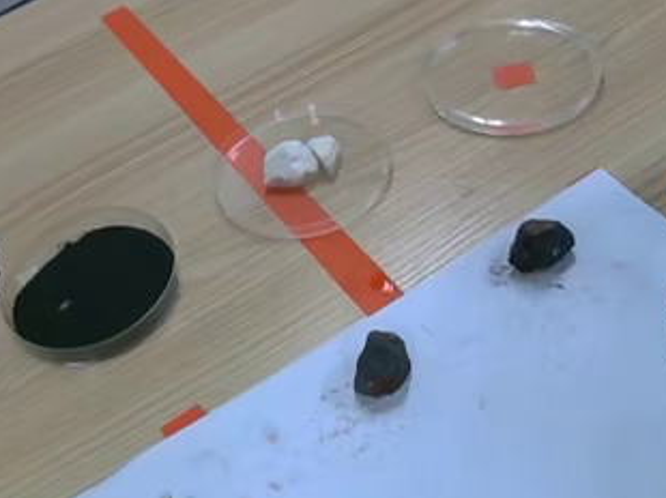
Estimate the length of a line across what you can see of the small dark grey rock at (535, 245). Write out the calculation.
Real span ≈ 2.7 cm
Edge pixels: (512, 245), (572, 245)
Span in the image = 572 - 512 = 60 px
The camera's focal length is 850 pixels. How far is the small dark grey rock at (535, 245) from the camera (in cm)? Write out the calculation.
Depth = focal length * real span / span in the image = 850 * 2.7 / 60 = 38.2 cm
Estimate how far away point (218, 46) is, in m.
0.539
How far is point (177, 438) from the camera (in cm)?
35.5
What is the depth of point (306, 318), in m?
0.383
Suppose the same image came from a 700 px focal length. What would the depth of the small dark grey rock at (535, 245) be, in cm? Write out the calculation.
Depth = focal length * real span / span in the image = 700 * 2.7 / 60 = 31.5 cm
